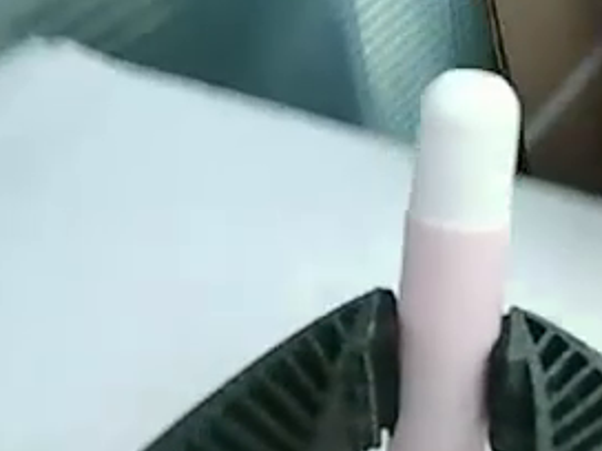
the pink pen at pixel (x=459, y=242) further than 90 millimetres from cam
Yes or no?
yes
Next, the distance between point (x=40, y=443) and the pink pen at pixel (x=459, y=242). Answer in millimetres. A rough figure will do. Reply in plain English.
Straight-line distance, point (x=40, y=443) to the pink pen at pixel (x=459, y=242): 420 millimetres.
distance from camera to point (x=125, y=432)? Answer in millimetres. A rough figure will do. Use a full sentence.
From the viewpoint of this photo, point (x=125, y=432) is 510 millimetres away.
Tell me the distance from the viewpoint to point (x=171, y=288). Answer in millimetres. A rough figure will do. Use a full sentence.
Point (x=171, y=288) is at a depth of 580 millimetres.
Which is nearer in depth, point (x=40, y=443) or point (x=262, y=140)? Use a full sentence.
Comparing point (x=40, y=443) with point (x=262, y=140), the nearer to the camera is point (x=40, y=443).
